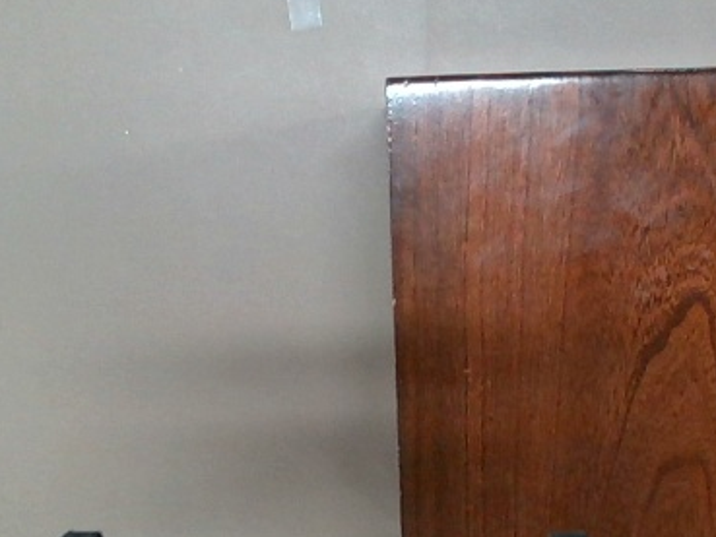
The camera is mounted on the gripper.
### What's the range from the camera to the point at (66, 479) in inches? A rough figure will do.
25 in

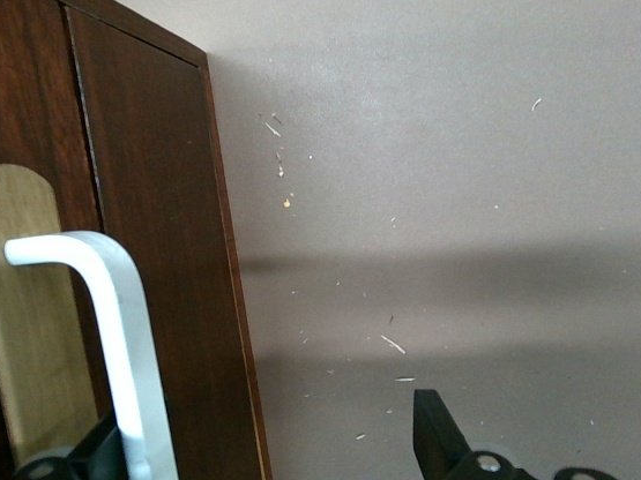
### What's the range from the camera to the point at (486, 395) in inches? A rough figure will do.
10 in

